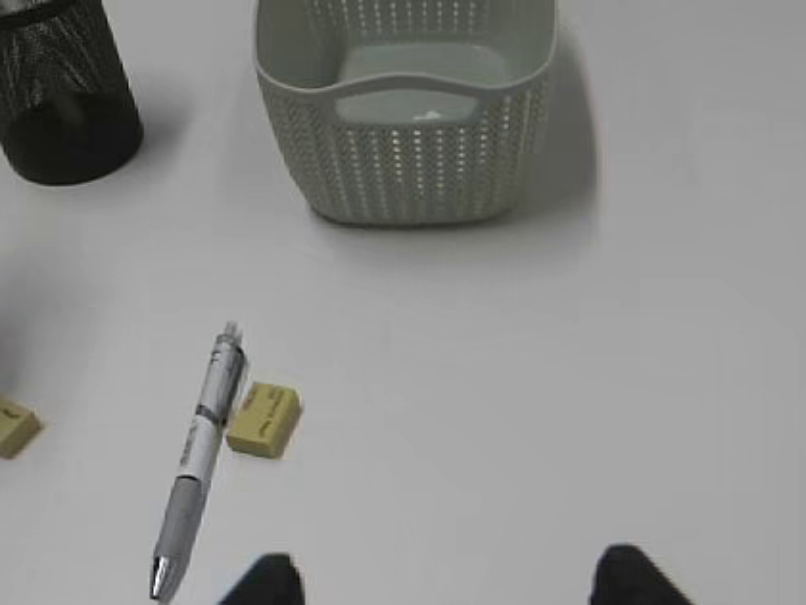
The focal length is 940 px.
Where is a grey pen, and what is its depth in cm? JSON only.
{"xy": [229, 363], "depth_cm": 43.0}
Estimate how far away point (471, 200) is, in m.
0.48
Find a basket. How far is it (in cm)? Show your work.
Location: (432, 152)
Opposite edges: (269, 113), (545, 113)
Apparent size = 545 − 269 = 276 px
Physical size ≈ 13.1 cm
Distance from the camera = focal length × physical size / apparent size = 940 × 13.1 / 276 = 44.6 cm
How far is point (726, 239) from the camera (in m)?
0.49
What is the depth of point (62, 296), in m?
0.47
